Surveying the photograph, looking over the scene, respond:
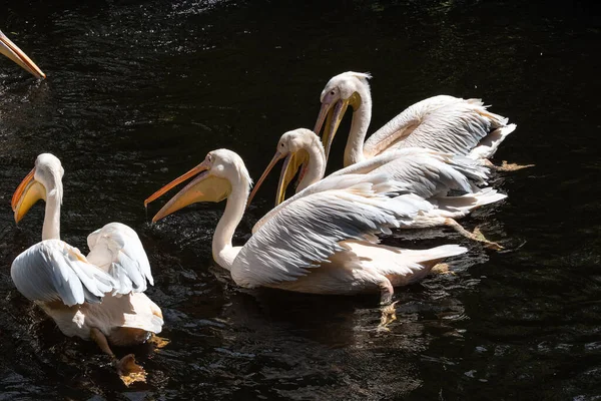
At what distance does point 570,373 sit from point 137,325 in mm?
2180

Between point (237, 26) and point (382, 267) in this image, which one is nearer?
point (382, 267)

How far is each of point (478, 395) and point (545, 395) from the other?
1.03 ft

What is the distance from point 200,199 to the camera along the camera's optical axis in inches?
231

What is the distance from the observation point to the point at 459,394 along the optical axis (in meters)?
4.21

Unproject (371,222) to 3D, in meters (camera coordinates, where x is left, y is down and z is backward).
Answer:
(-0.40, 0.12, -5.04)

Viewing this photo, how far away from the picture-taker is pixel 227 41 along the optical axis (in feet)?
33.1

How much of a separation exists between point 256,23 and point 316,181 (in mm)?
5066

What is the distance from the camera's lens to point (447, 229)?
6.16 metres

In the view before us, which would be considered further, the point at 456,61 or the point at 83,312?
the point at 456,61

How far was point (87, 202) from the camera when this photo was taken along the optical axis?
21.0ft

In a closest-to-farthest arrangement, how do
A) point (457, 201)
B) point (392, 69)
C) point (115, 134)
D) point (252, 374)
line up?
1. point (252, 374)
2. point (457, 201)
3. point (115, 134)
4. point (392, 69)

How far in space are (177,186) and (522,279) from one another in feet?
9.20

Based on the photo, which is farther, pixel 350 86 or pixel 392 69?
pixel 392 69

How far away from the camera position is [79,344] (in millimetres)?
4781

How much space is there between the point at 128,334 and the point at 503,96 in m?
4.91

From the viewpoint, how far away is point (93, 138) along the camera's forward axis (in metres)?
7.52

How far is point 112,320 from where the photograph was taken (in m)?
4.63

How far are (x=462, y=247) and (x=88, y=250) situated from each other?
2.41 meters

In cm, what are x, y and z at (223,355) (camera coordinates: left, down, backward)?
(40, 81, -467)

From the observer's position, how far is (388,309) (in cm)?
506

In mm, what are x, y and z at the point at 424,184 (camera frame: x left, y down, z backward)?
(-788, -99, -5664)

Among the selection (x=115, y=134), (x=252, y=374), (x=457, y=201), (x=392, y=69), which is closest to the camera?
(x=252, y=374)
